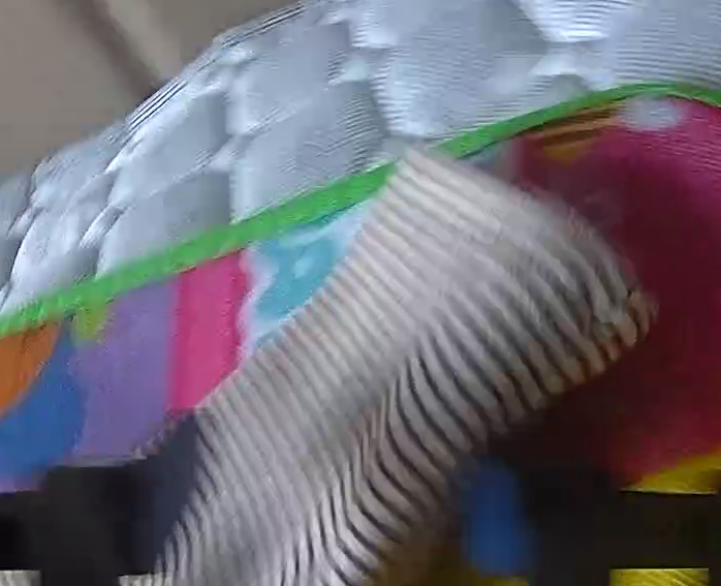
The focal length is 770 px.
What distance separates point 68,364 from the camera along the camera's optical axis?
9.68 inches

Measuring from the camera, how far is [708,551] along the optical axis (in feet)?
0.248

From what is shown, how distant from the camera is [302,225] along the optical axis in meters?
0.220

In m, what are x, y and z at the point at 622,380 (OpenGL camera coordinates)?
(0.043, -0.015, -0.122)

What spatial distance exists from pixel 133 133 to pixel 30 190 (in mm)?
76

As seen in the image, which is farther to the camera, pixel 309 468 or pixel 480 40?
pixel 480 40

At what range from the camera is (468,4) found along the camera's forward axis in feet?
1.011

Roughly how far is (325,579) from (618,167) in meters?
0.102

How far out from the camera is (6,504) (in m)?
0.083

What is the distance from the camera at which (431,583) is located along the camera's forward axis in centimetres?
11.7

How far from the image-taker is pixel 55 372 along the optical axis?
0.247 metres

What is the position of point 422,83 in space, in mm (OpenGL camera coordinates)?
(24, 80, -287)

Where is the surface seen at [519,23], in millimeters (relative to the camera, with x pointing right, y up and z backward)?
(62, 104, -283)

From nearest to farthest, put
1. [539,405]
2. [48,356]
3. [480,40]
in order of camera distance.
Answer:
[539,405] < [48,356] < [480,40]

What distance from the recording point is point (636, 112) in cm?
16.2

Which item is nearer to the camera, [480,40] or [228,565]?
[228,565]

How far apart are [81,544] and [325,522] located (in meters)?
0.053

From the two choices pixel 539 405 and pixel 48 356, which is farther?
pixel 48 356

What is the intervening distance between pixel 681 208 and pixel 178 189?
0.752 ft

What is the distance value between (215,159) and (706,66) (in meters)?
0.208

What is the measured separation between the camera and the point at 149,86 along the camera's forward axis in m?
0.436

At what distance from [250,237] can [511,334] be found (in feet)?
0.433

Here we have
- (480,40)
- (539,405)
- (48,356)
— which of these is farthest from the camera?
(480,40)
